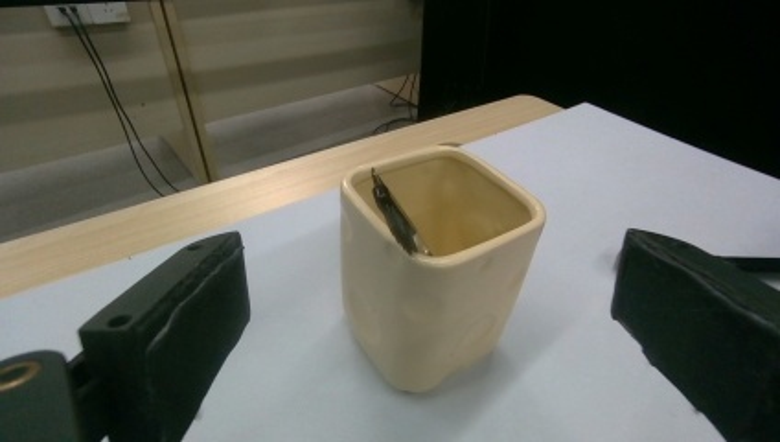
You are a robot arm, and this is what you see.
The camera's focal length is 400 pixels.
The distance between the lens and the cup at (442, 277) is 16 cm.
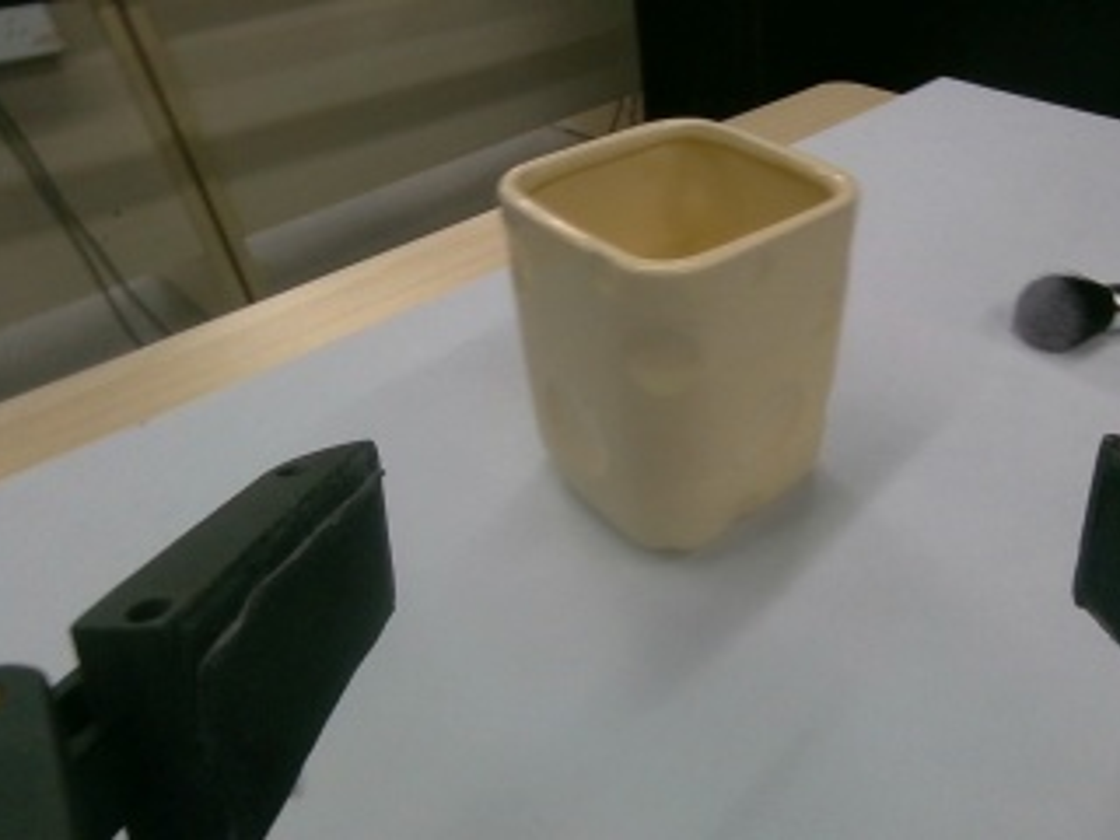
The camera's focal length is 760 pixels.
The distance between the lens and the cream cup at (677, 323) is 18 cm.
